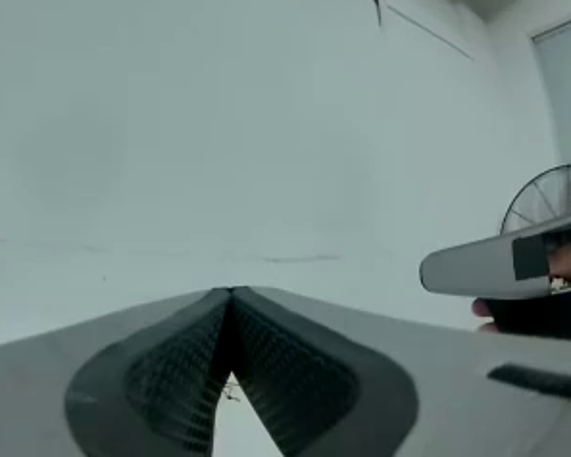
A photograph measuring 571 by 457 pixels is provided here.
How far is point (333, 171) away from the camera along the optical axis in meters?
0.956

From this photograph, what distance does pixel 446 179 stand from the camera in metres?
1.327

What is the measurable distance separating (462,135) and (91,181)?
1.684 m

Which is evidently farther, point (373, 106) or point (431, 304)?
point (431, 304)

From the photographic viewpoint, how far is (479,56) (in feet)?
5.469

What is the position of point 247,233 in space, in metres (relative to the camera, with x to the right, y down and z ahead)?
(-0.104, 0.015, 0.804)

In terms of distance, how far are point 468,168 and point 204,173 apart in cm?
138.9

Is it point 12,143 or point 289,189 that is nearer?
point 12,143

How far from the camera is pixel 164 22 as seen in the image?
0.628 metres

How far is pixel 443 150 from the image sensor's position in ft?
4.321

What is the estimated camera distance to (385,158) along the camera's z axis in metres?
1.091

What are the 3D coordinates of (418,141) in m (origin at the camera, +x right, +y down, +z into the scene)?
(0.587, -0.351, 1.208)

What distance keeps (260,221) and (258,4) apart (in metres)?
0.727

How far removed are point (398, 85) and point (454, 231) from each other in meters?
0.724

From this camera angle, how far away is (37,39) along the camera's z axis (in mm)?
456

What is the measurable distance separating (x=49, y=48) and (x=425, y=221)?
4.793 feet

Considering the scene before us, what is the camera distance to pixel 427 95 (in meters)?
1.268

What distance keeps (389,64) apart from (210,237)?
104.3 centimetres

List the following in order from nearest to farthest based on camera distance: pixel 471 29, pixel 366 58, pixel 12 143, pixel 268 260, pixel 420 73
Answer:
1. pixel 12 143
2. pixel 268 260
3. pixel 366 58
4. pixel 420 73
5. pixel 471 29

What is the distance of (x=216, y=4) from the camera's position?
2.314 ft

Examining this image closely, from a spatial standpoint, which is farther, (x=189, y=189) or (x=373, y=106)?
(x=373, y=106)

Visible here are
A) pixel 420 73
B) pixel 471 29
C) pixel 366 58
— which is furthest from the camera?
pixel 471 29

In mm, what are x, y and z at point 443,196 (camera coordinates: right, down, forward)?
(724, -116, 1306)
